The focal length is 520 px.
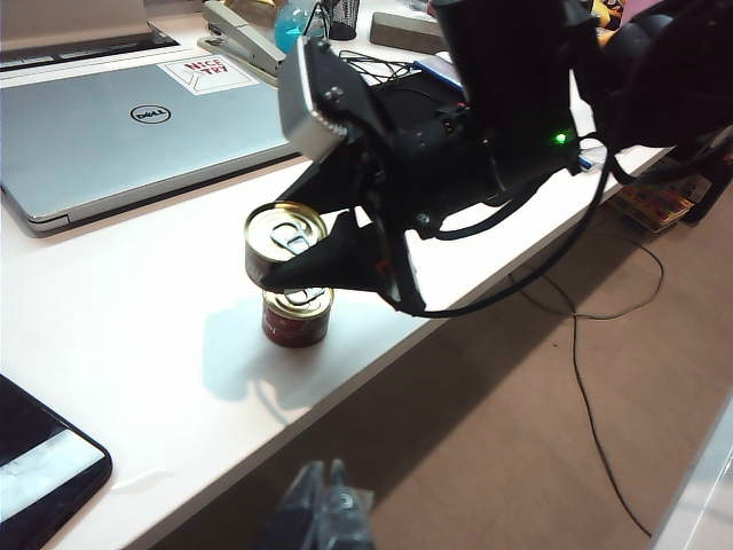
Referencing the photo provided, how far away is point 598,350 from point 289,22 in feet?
4.01

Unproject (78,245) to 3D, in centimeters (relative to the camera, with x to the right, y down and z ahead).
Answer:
(-24.8, -2.5, 43.5)

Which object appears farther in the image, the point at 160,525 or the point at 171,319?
the point at 171,319

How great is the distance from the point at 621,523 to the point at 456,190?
1.12 metres

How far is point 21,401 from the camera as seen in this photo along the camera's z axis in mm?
320

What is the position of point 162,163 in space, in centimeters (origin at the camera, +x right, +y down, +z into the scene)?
(-20.7, -10.9, 50.4)

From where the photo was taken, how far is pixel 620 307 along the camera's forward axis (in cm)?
165.0

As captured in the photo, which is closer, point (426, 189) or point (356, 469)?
point (426, 189)

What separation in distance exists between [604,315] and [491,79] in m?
1.50

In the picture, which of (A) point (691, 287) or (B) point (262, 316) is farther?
(A) point (691, 287)

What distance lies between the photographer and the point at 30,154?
477mm

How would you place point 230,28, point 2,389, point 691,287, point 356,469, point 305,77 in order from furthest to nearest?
point 691,287, point 356,469, point 230,28, point 2,389, point 305,77

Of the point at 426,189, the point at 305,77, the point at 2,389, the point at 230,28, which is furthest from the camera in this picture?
the point at 230,28

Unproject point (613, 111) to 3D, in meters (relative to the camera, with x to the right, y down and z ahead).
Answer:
(0.124, -0.086, 0.273)

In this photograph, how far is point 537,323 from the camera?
5.009 ft

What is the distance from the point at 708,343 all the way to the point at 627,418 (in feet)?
1.62

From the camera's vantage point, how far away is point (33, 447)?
0.30 m

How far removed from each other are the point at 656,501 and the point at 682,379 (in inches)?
16.96

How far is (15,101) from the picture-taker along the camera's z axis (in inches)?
21.02

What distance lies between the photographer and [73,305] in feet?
1.28

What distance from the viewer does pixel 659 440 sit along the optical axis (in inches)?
51.45

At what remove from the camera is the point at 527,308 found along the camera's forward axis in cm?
156.4

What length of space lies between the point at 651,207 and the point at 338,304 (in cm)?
185.8
